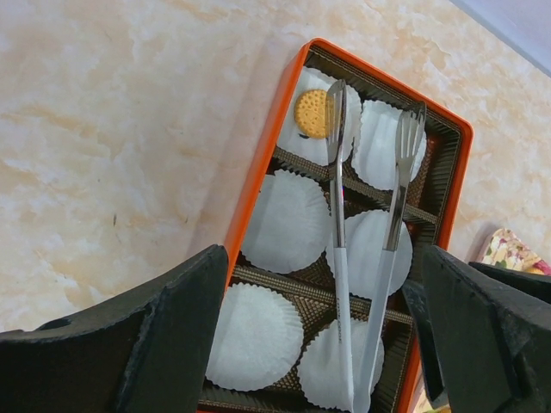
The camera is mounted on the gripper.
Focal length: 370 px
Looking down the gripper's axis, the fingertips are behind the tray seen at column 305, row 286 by 74 millimeters.
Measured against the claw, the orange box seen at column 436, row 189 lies right.
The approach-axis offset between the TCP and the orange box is 193 millimeters.
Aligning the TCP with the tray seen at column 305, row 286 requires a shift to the left.
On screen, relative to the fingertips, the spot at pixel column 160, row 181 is higher.
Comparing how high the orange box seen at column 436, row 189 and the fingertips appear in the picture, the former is higher.
